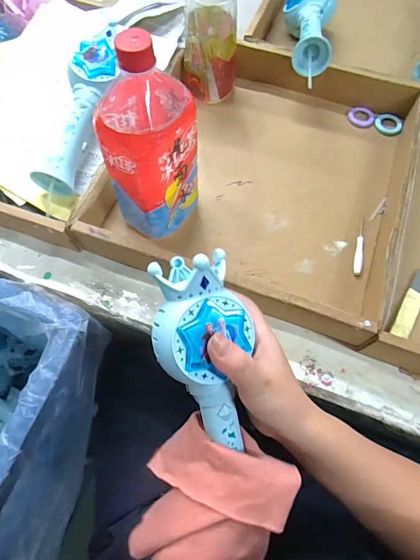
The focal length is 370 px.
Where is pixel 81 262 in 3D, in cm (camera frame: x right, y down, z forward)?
(-15.6, -2.1, 45.0)

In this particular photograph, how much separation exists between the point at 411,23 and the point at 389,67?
0.340 ft

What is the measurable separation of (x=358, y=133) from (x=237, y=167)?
18.5cm

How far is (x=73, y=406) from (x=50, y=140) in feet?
1.126

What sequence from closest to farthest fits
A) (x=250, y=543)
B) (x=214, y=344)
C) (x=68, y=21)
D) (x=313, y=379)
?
(x=214, y=344) < (x=250, y=543) < (x=313, y=379) < (x=68, y=21)

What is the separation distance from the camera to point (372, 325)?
0.366 metres

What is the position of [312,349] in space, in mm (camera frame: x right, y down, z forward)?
(115, 77, 413)

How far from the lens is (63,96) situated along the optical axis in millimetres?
513

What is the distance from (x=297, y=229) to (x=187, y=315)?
0.250 meters

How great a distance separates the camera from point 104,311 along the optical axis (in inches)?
16.92

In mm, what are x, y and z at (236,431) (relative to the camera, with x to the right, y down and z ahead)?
(22, 123, 302)

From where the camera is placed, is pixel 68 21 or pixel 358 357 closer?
pixel 358 357

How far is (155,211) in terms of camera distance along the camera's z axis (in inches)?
15.85

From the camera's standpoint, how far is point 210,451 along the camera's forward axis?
0.287 meters

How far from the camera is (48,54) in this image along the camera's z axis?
0.524m

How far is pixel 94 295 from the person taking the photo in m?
0.436

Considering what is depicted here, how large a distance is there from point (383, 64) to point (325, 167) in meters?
0.257

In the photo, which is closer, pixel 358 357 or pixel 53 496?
pixel 358 357

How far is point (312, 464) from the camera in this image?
1.023 ft

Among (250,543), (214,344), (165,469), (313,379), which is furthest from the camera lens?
(313,379)

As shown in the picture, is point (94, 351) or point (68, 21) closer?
point (94, 351)

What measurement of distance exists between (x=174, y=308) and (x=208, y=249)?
0.642 feet

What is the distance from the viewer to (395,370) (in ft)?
1.323
